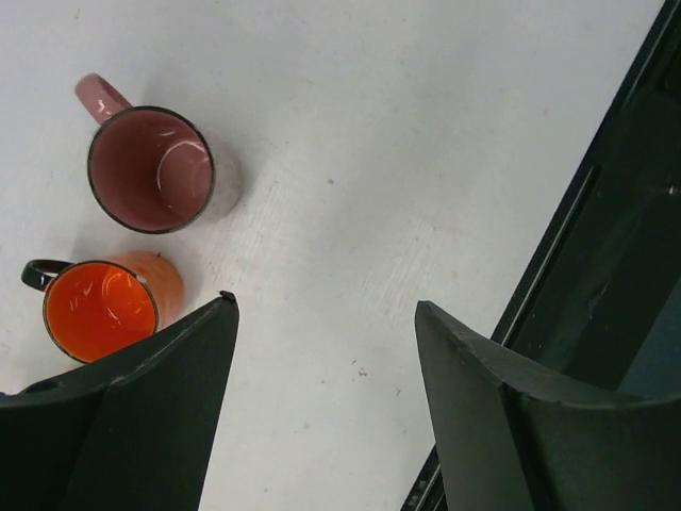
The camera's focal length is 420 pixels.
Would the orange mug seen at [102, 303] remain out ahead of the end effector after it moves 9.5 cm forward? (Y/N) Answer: Y.
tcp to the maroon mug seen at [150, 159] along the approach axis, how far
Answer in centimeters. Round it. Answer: Around 22 cm to go.
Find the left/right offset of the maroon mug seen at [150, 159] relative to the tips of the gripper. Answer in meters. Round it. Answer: I'd say 0.16 m left.
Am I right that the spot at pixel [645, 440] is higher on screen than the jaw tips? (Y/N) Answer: N.
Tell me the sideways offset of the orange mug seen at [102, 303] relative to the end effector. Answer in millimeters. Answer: 223 mm left or so.
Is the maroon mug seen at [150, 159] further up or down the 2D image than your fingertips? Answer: In the 2D image, the maroon mug seen at [150, 159] appears further up.
